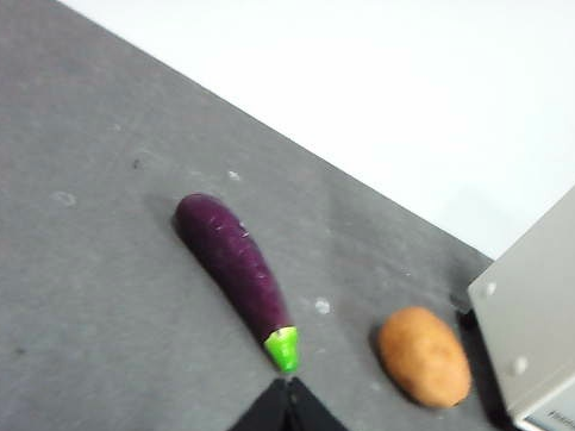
If this photo were flipped top-to-bottom, would the potato be to the right or left of the eggplant? right
Put a dot at the midpoint of the potato and the eggplant: is the eggplant to the dot's left or right? left
Which of the eggplant or the potato survives longer if the picture is cropped downward from its top? the potato
